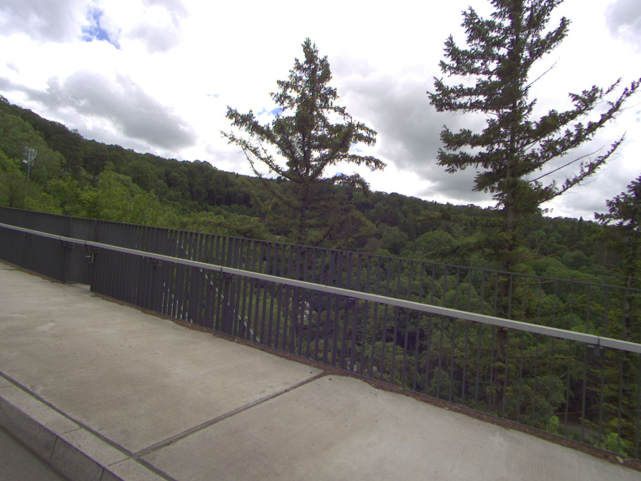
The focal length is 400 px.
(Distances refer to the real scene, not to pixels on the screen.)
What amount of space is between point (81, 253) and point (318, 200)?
8752mm

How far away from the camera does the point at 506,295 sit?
396 inches

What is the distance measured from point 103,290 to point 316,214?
881 centimetres

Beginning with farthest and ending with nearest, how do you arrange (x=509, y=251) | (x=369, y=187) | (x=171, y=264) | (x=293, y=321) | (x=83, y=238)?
(x=369, y=187) → (x=293, y=321) → (x=509, y=251) → (x=83, y=238) → (x=171, y=264)

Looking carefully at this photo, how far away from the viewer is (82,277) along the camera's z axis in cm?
752

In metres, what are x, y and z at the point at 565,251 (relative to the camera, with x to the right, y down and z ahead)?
(4.99, 0.21, 7.98)

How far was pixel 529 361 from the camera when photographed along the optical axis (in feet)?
37.3

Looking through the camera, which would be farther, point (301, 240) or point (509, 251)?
point (301, 240)

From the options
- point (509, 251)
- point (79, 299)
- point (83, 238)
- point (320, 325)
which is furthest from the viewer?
point (320, 325)

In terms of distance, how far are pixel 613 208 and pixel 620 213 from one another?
17 centimetres

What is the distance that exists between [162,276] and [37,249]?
457 cm

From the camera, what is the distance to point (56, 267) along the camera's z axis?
815cm

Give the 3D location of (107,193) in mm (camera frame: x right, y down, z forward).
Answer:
(-7078, -1507, 13243)

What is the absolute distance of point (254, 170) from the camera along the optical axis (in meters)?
14.0

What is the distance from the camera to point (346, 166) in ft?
43.4

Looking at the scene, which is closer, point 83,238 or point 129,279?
point 129,279

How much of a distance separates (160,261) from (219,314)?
30.2 ft

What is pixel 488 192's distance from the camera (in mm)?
13513

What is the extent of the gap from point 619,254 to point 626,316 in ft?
5.34

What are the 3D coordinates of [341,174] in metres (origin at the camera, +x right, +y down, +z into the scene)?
(0.82, -2.48, 15.65)

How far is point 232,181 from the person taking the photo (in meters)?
15.8

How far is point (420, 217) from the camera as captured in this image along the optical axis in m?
14.0

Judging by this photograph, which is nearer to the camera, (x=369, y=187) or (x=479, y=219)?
(x=479, y=219)
